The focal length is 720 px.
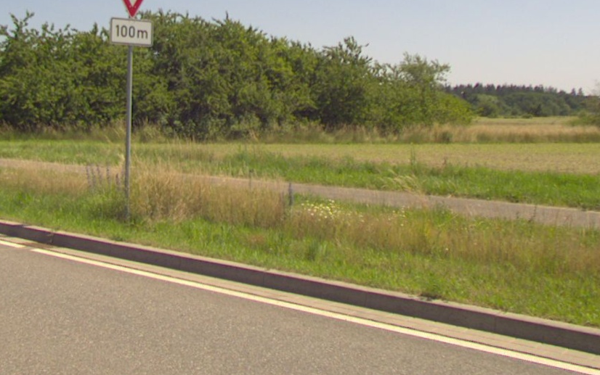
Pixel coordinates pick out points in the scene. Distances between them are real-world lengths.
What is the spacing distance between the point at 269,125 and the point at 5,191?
33.0 m

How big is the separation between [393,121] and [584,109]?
69.8ft

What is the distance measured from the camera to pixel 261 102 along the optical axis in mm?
44503

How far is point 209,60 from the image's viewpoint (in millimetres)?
45831

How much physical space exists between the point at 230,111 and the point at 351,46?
11.6 metres

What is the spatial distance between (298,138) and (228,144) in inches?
228

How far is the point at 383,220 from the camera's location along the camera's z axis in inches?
418

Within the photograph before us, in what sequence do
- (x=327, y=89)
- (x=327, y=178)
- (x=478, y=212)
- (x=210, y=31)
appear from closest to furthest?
(x=478, y=212) < (x=327, y=178) < (x=210, y=31) < (x=327, y=89)

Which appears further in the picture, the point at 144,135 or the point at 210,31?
the point at 210,31

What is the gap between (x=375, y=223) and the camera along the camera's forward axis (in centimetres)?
1008

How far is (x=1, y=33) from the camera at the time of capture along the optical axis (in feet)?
133

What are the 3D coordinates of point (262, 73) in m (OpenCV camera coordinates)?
(-2.44, -7.24, 47.42)

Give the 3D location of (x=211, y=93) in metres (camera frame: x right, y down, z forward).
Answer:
(-5.26, -5.42, 42.96)

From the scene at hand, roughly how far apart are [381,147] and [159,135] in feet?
48.9

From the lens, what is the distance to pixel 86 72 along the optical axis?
141 ft

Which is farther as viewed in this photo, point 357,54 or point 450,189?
point 357,54

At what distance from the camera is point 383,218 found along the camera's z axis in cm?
1102

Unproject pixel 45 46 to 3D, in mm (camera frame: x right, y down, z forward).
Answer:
(-14968, -7968, 40659)

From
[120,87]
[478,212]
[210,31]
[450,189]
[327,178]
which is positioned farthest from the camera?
[210,31]

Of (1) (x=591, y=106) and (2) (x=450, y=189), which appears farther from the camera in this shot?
(1) (x=591, y=106)

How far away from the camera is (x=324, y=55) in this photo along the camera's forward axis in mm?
52857

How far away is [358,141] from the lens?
4710 centimetres

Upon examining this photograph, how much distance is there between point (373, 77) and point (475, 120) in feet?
31.6
